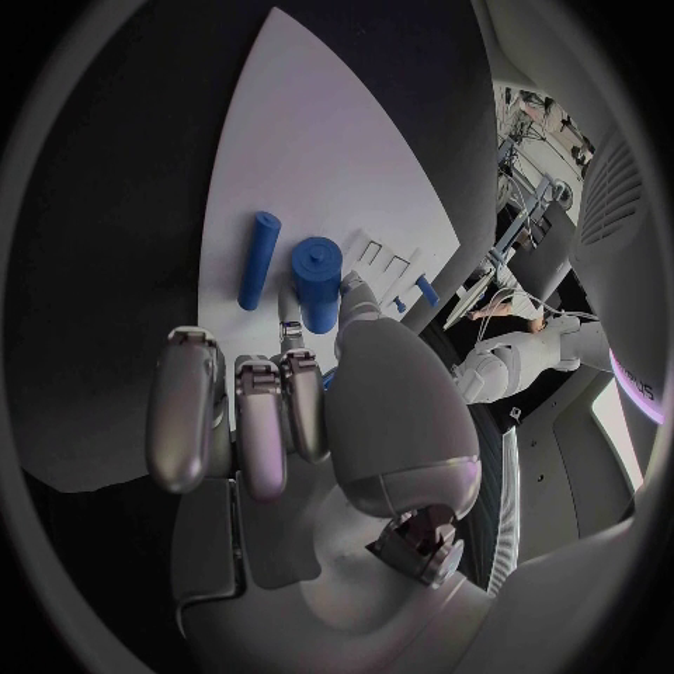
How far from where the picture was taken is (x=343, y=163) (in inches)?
3.79

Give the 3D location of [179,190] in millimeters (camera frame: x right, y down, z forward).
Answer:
(-72, -55, 61)

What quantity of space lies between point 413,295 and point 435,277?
0.07 m

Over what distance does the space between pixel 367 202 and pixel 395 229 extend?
0.179ft

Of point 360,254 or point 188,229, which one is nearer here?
point 188,229

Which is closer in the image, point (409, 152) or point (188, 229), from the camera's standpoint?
point (188, 229)

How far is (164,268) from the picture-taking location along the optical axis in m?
0.08

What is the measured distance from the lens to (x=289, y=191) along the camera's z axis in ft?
0.30

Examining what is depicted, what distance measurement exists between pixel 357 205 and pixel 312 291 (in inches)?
2.46

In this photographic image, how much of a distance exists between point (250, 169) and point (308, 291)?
0.07 meters

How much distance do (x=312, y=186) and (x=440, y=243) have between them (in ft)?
0.78

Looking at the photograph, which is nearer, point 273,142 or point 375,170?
point 273,142

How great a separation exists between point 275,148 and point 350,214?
6.9 cm

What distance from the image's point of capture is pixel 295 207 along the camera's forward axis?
101 millimetres

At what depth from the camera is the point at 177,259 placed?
82 mm

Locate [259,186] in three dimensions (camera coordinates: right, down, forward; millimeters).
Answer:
(-37, -61, 81)

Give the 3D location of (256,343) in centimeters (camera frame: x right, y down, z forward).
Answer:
(-7.1, 0.6, 16.9)

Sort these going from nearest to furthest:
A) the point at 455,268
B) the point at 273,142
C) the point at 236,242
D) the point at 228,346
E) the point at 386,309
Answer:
the point at 273,142 < the point at 236,242 < the point at 228,346 < the point at 386,309 < the point at 455,268

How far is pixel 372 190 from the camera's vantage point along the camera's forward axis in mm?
122

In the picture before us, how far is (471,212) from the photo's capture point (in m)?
0.24

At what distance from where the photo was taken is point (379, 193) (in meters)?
0.13

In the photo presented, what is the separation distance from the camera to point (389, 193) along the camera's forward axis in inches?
5.20

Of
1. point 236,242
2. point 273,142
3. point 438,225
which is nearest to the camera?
point 273,142
